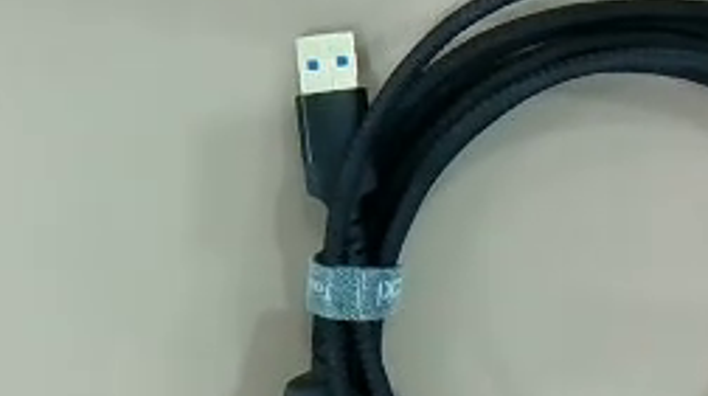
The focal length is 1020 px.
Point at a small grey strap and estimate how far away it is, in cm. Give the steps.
Location: (338, 290)
Edge pixels: (306, 287), (398, 297)
Apparent size = sqrt((398 - 306)**2 + (297 - 287)**2) = 93 px
True size ~ 1.9 cm
Distance = focal length * true size / apparent size = 1020 * 1.9 / 93 = 20.8 cm
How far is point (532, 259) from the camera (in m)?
0.224
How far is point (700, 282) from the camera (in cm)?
22.7
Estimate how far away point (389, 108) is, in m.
0.201
